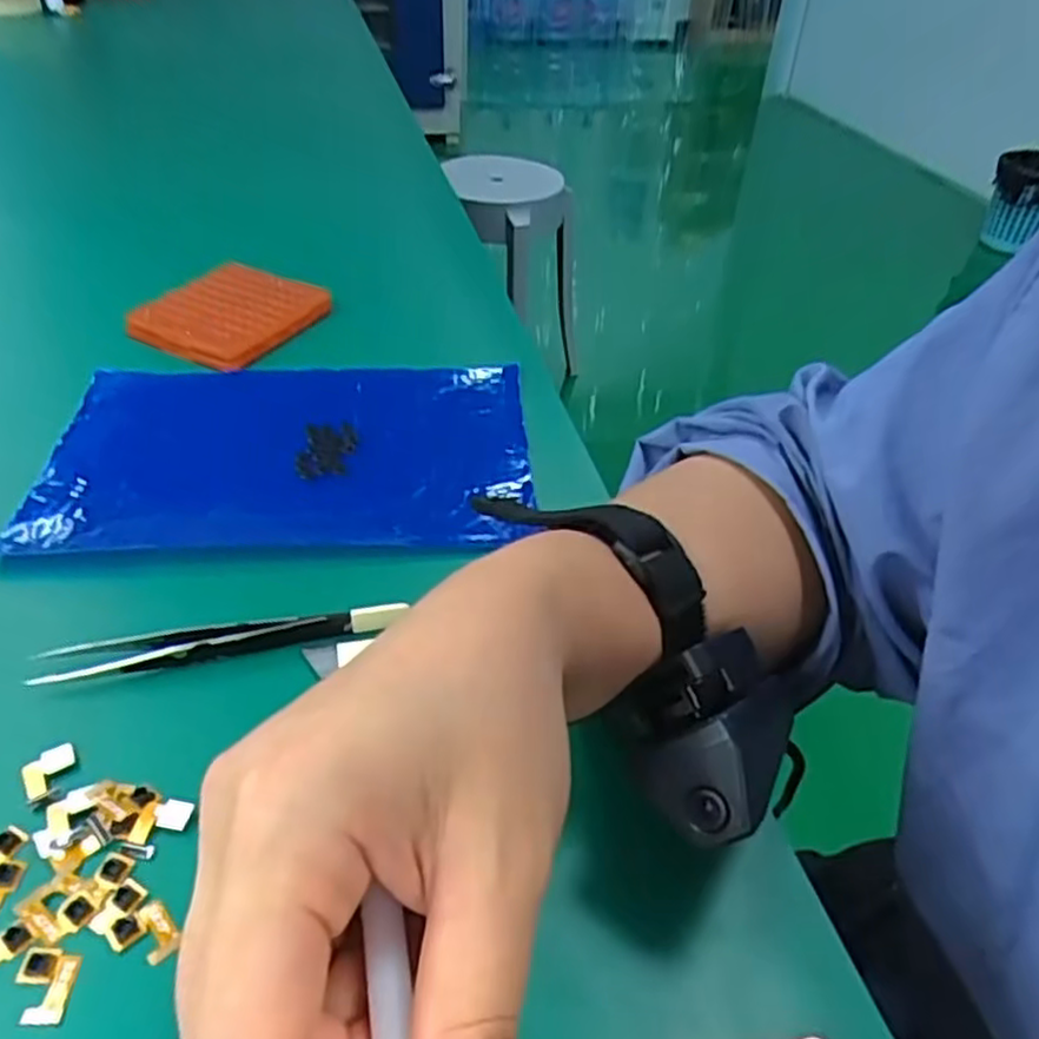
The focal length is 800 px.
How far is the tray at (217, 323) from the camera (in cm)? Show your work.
Edge pixels: (127, 332), (331, 296)
True span across the line of sight ≈ 12.2 cm
Apparent span = √((331 - 127)² + (332 - 296)²) = 207 px
Depth = focal length · true span / apparent span = 800 · 12.2 / 207 = 47.1 cm
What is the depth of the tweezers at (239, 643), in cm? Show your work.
Edge pixels: (42, 658), (407, 605)
True span across the line of sight ≈ 13.4 cm
Apparent span = √((407 - 42)² + (658 - 605)²) = 369 px
Depth = focal length · true span / apparent span = 800 · 13.4 / 369 = 29.1 cm
